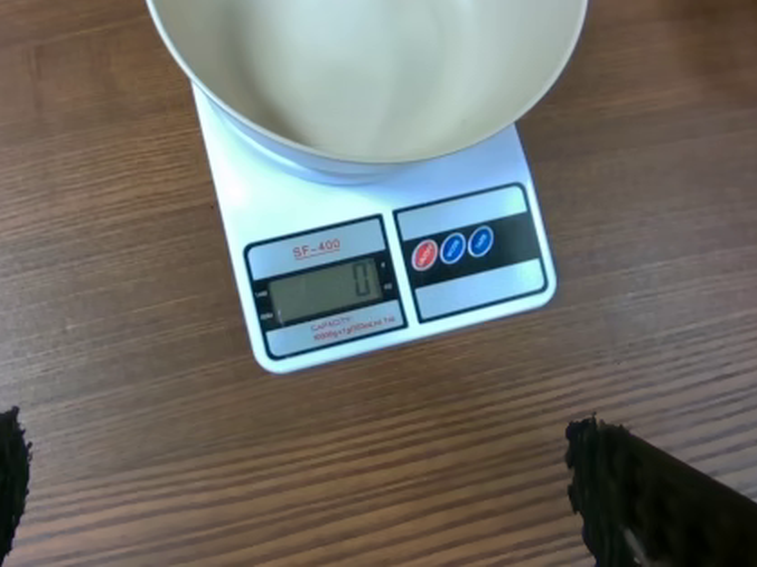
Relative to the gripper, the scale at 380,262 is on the right.
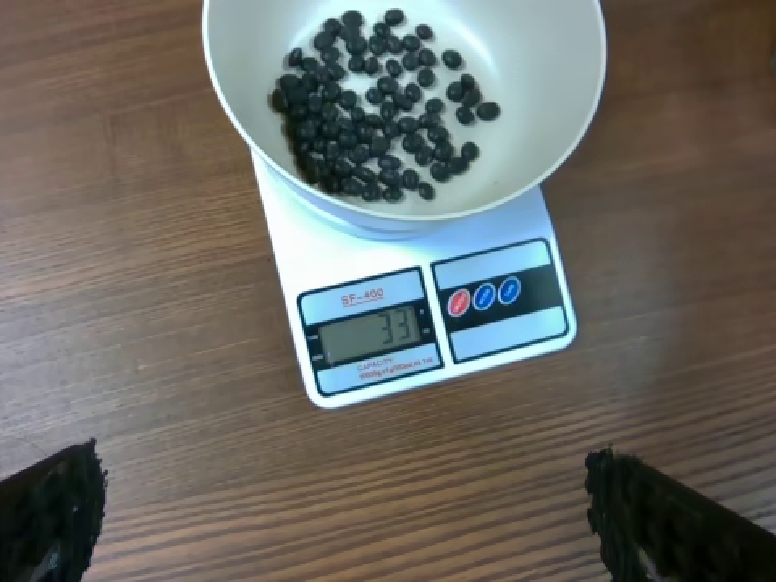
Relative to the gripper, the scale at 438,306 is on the right.
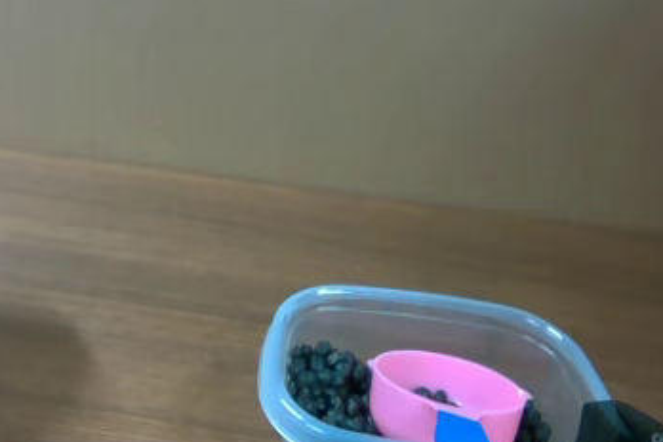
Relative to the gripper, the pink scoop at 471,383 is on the right.
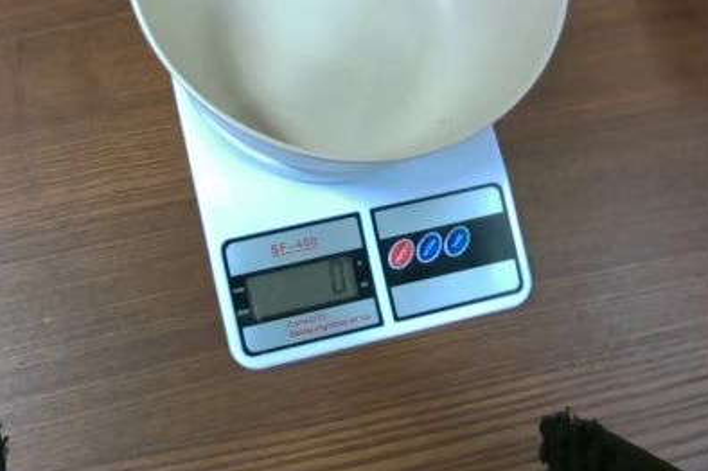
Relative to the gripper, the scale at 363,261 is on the right.
